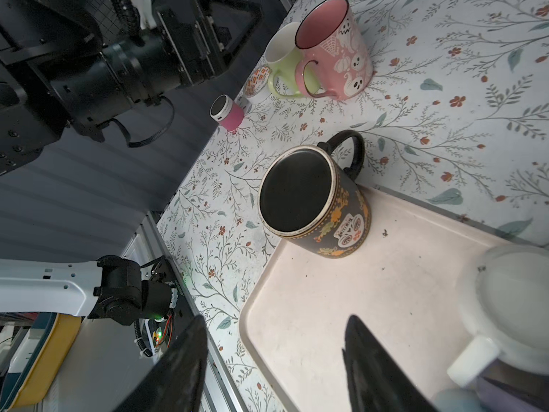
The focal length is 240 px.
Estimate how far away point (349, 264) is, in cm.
31.4
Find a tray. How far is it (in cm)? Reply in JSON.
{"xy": [391, 283], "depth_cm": 27.7}
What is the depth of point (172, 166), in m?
0.714
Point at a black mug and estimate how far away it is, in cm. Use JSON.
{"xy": [314, 205], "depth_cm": 24.6}
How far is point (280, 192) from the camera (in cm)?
28.0
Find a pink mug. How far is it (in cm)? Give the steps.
Pixel: (330, 44)
Edge pixels: (296, 66), (362, 38)
Span in the image = √((362 - 296)² + (66 - 38)²) = 72 px
Real span ≈ 10.2 cm
Distance from the camera = focal length × real span / span in the image = 240 × 10.2 / 72 = 34.0 cm
